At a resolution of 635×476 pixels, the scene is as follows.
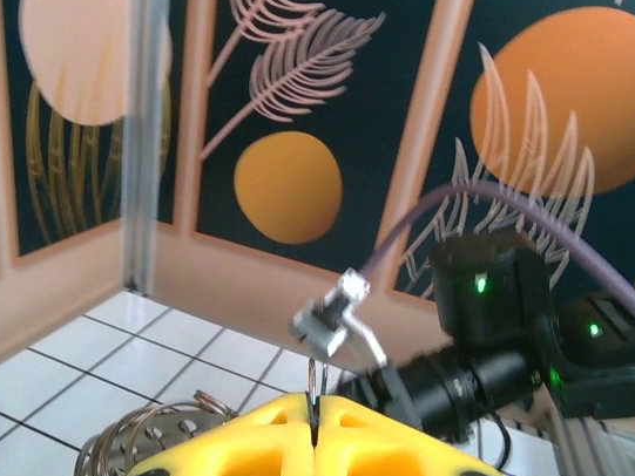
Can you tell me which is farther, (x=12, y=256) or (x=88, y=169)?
(x=88, y=169)

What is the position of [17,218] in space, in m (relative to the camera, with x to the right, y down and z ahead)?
(-0.384, -0.025, 0.579)

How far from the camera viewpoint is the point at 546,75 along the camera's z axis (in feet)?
1.929

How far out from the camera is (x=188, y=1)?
0.683m

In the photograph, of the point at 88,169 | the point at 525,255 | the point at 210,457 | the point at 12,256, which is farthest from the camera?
the point at 88,169

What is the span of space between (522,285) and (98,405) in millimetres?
489

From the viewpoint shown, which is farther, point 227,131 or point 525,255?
point 227,131

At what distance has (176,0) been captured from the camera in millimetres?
687

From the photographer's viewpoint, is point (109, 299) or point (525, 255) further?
point (109, 299)

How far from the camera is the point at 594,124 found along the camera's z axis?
59.0cm

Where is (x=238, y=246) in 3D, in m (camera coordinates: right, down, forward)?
(-0.134, 0.015, 0.787)

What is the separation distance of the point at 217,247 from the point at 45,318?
0.283m

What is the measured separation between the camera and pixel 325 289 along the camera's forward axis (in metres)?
0.758

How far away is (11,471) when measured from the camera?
43.6 cm

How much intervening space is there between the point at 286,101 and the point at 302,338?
450 millimetres

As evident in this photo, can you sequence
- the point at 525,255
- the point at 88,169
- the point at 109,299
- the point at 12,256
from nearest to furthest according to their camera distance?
the point at 525,255
the point at 12,256
the point at 88,169
the point at 109,299

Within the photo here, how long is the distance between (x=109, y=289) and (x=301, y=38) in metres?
0.516

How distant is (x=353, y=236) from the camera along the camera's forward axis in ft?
2.379

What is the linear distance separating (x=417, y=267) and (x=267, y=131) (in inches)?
12.17

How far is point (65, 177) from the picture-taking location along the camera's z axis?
25.22 inches

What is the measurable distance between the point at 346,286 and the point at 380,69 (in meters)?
0.417

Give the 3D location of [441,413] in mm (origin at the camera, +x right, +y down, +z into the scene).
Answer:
(81, 114, 299)

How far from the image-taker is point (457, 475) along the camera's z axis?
62 mm
